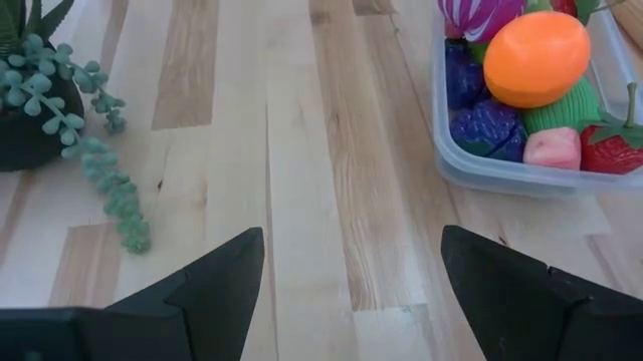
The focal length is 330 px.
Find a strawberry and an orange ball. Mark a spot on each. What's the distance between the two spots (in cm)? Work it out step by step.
Strawberry: pixel (610, 138), depth ≈ 16.7 cm
Orange ball: pixel (539, 51), depth ≈ 17.0 cm
Offset in the image plane ≈ 5.8 cm
Depth offset = 17.0 - 16.7 = 0.3 cm
Straight-line distance = √(offset in the image plane² + depth offset²) = √(5.8² + 0.3²) = 5.8 cm
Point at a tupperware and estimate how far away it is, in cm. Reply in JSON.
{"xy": [474, 171], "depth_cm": 17.1}
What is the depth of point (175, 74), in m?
0.276
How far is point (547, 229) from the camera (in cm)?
20.9
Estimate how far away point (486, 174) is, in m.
0.165
